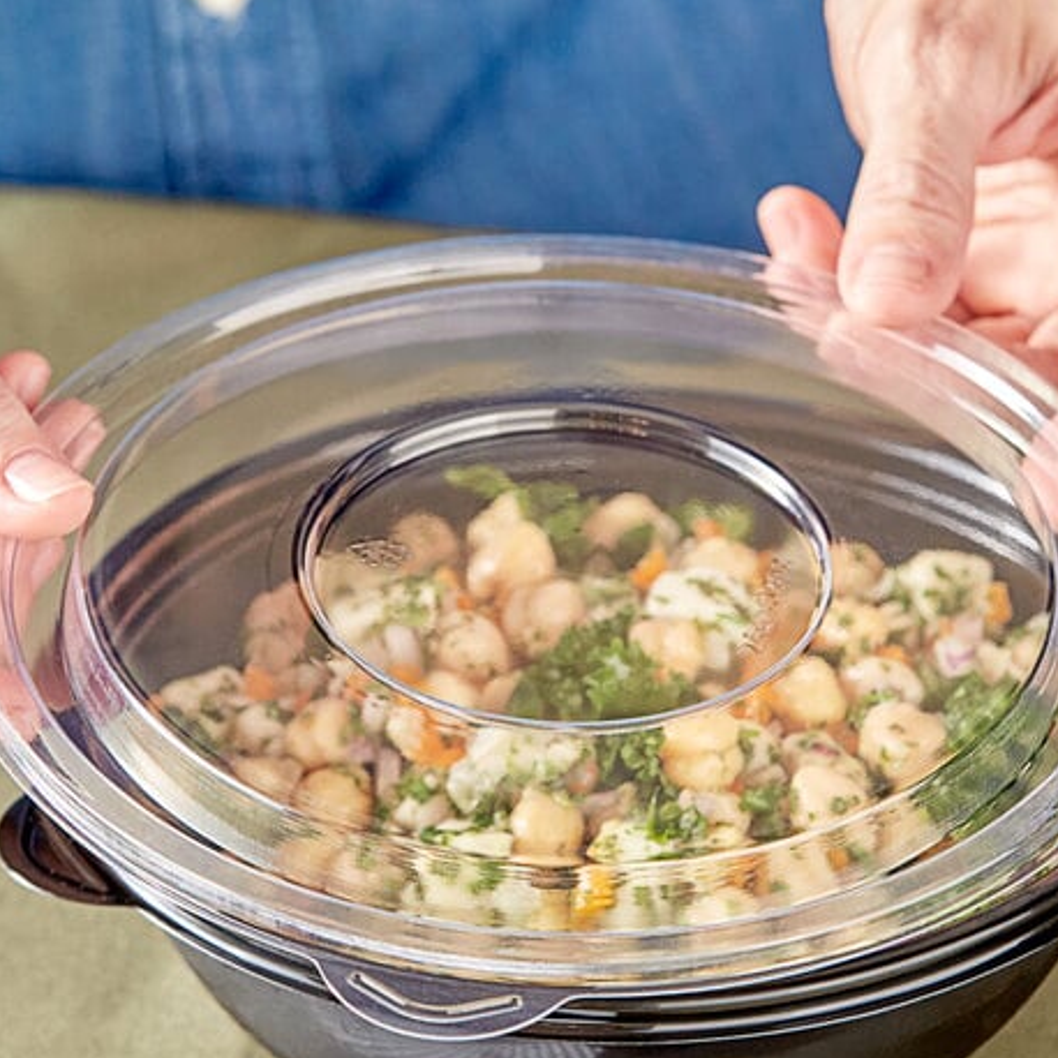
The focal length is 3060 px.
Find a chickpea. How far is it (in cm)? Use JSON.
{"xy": [629, 520], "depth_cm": 50.6}
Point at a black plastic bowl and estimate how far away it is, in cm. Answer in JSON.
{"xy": [673, 1042], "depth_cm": 43.2}
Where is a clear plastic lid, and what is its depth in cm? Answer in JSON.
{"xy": [574, 617], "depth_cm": 48.6}
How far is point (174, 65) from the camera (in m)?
0.730
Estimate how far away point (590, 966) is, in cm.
42.8
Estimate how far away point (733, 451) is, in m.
0.514
